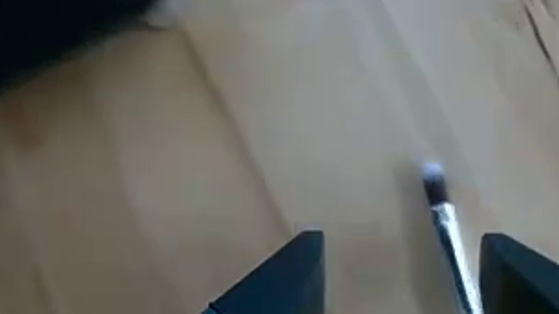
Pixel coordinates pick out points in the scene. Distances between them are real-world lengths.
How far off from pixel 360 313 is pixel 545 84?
6.0cm

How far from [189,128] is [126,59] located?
0.020 metres

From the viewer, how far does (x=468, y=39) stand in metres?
0.114

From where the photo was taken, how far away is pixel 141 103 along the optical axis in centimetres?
13.2

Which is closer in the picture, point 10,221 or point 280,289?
point 280,289

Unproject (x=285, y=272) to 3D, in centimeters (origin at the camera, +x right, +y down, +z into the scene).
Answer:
(0.1, 1.6, 8.5)

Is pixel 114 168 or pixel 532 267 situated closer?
pixel 532 267

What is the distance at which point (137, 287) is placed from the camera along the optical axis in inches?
5.31

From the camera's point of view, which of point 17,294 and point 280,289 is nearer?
point 280,289

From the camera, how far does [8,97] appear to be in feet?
0.458

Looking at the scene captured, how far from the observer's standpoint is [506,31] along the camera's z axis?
0.112m

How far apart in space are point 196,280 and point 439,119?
62 mm

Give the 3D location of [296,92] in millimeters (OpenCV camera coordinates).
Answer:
(4, -13, 123)

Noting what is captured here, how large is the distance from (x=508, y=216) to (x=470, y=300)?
19 millimetres

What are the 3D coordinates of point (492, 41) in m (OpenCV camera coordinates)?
(0.042, -0.023, 0.112)

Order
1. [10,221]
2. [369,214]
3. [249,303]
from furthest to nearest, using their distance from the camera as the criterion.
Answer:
[10,221]
[369,214]
[249,303]

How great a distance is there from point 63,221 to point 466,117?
0.091 meters

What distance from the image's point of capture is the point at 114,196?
13.5 cm

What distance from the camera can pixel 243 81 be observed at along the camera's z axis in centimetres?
12.6

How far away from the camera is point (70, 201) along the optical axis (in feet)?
0.451

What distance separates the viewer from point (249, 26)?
0.125 meters

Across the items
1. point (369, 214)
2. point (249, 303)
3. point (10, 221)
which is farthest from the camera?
point (10, 221)

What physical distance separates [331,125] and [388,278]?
0.034m
